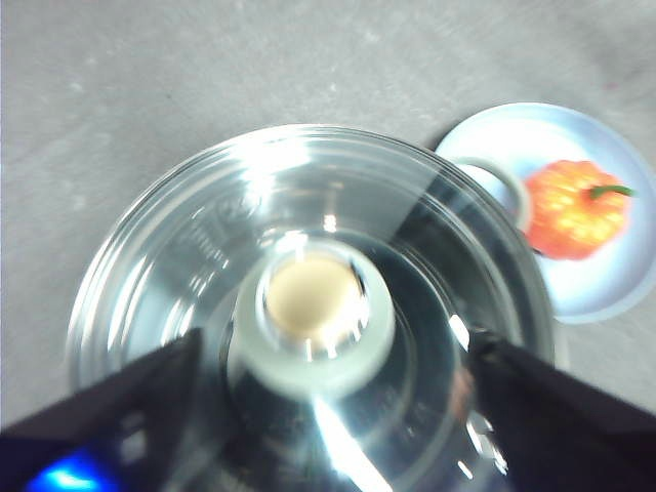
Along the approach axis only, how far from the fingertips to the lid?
153 mm.
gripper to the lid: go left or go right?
Left.
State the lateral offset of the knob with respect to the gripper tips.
Left by 10 mm.
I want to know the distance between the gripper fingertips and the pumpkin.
286 mm.
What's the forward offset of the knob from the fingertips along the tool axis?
44 mm.
